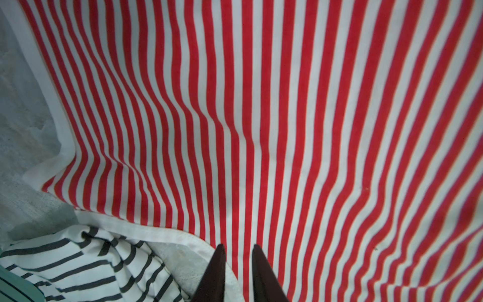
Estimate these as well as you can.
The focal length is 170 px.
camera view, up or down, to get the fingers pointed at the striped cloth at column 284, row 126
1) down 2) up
2
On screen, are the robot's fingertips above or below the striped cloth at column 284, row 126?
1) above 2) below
2
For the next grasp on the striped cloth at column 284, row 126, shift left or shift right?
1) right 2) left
1
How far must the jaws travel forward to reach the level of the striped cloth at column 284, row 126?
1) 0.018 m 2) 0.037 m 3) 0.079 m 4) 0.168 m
2
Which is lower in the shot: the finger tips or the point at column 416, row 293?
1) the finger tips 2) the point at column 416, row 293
2
